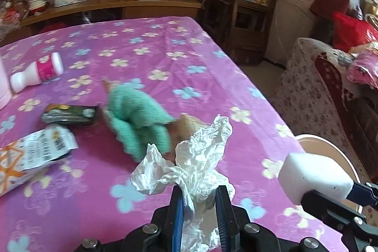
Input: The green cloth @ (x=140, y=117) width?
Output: 6.3 centimetres
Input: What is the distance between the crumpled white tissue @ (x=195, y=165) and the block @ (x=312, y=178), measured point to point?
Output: 8.3 centimetres
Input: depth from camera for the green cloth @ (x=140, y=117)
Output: 21.1 centimetres
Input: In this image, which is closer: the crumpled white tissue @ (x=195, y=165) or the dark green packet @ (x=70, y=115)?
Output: The crumpled white tissue
